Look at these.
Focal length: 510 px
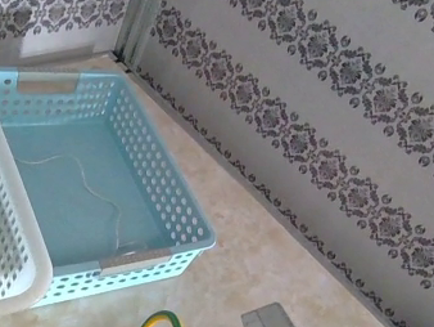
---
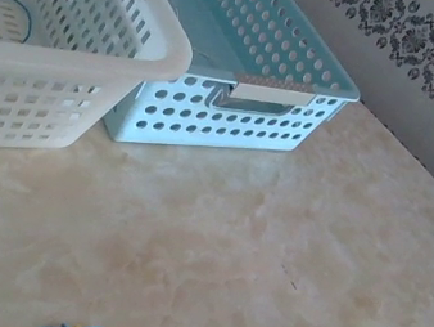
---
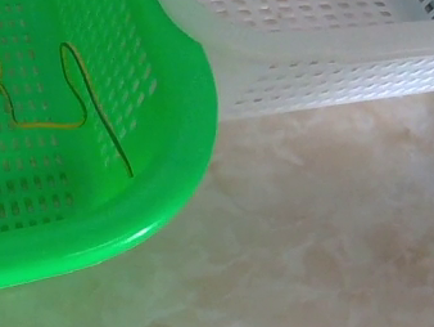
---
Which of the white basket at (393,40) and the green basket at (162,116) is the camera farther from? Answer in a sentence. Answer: The white basket is further.
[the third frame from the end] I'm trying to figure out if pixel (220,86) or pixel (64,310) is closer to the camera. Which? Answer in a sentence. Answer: It's pixel (64,310).
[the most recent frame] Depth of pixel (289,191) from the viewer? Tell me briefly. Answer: 29.0 cm, roughly.
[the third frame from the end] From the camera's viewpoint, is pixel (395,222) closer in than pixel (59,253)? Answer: no
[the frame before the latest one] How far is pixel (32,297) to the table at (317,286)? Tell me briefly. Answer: Approximately 21.3 cm.
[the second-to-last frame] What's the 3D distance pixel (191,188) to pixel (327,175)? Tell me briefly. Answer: Just about 16.5 cm.
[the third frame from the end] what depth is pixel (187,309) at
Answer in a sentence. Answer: Pixel (187,309) sits about 56.7 cm away.
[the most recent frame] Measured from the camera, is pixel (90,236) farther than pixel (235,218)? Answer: no
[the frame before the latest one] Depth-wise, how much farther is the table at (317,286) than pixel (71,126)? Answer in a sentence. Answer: Depth difference is 7.2 cm.
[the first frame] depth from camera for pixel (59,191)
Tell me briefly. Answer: 60.3 cm from the camera.
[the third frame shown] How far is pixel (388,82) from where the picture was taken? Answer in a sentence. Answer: I'd say 30.2 cm.
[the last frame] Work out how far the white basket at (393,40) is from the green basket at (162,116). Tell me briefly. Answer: Approximately 10.1 cm.
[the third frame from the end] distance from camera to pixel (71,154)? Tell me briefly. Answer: Approximately 65.4 cm.
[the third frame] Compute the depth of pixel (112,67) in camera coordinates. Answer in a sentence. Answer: Its depth is about 23.0 cm.
